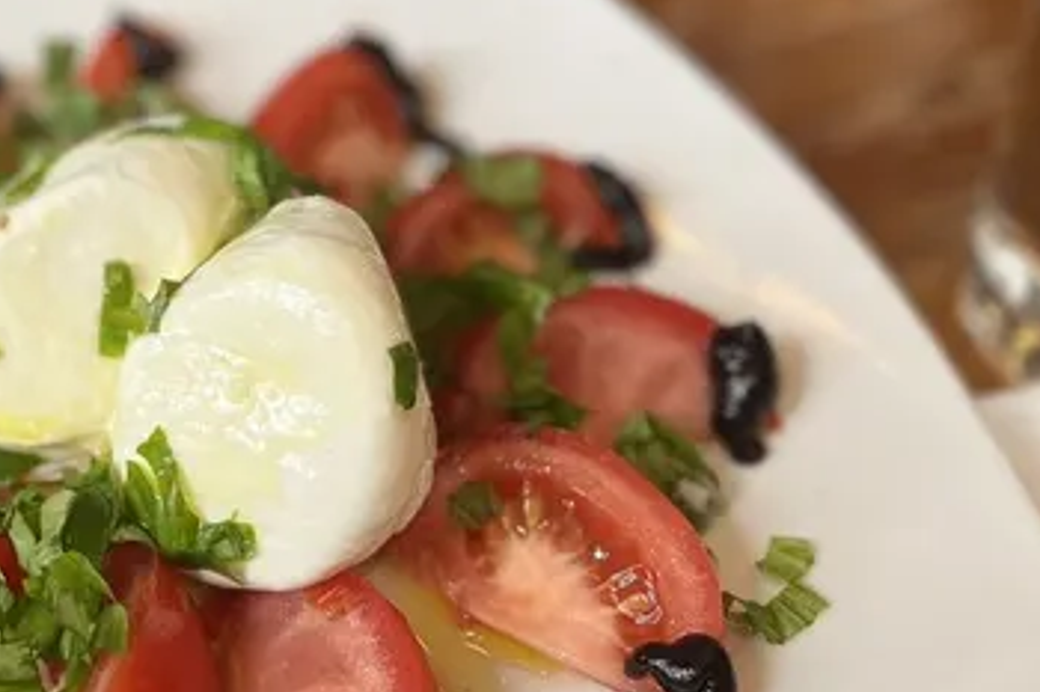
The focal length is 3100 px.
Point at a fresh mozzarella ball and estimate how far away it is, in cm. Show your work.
Position in the image: (286, 393)
Endpoints: (262, 221), (313, 580)
Apparent size = sqrt((313 - 262)^2 + (580 - 221)^2) = 363 px
Physical size: about 5.8 cm
Depth = focal length * physical size / apparent size = 3100 * 5.8 / 363 = 49.5 cm
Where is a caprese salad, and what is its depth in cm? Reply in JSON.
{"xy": [197, 476], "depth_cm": 49.4}
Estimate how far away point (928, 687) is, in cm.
49.5
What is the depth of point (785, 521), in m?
0.53
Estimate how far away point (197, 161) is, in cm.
53.2
